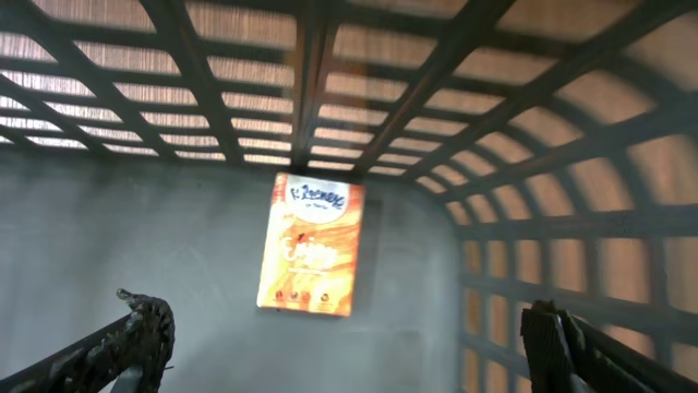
camera depth of the point at (594, 302):
5.3 inches.
3D dist the point at (407, 79) to the point at (16, 241):
9.2 inches.
viewer distance to the point at (470, 168):
7.0 inches.
sensor-to-point at (407, 79) distance:
4.4 inches.
farthest of the point at (257, 73) and the point at (16, 241):
The point at (16, 241).
viewer distance to the point at (504, 219):
7.2 inches.
the point at (45, 226) distance from lens:
7.9 inches.
